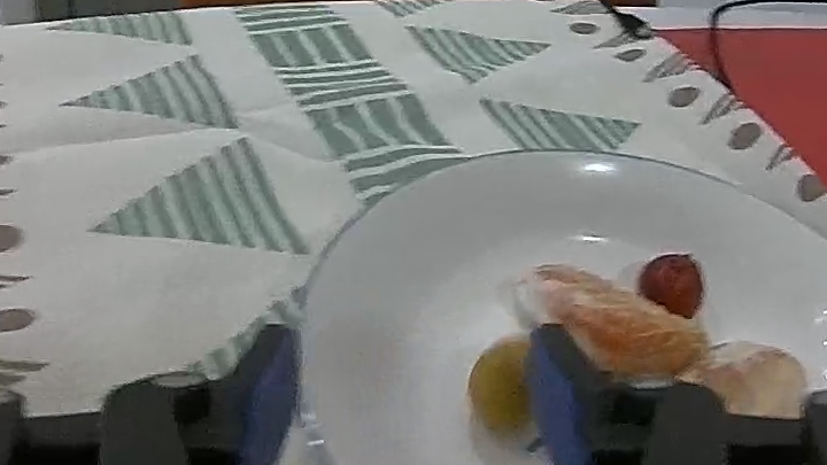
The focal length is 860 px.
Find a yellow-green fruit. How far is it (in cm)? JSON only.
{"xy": [499, 377], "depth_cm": 24.2}
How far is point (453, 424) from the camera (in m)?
0.245
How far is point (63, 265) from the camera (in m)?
0.277
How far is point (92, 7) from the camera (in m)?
1.613
